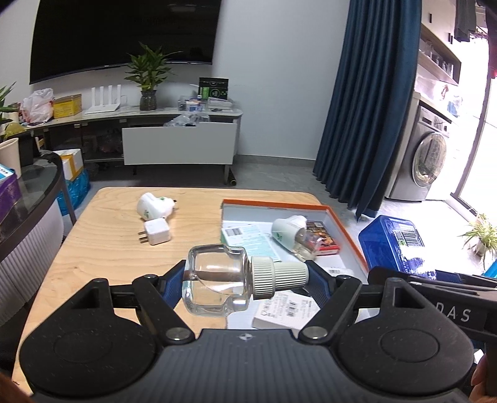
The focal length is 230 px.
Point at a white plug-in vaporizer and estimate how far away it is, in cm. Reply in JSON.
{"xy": [154, 209], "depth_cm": 40.3}
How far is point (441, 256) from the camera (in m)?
1.09
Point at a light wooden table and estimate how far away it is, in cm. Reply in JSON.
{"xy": [102, 248], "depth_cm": 34.8}
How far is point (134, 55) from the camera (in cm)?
107.0
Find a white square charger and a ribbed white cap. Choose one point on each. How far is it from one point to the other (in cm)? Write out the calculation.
White square charger: pixel (156, 233), depth ≈ 37.3 cm
Ribbed white cap: pixel (264, 278), depth ≈ 12.4 cm
Offset across the image ≈ 16.3 cm
Depth offset = 37.3 - 12.4 = 24.9 cm
Distance = √(offset across the image² + depth offset²) = √(16.3² + 24.9²) = 29.8 cm
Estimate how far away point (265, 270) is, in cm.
12.6
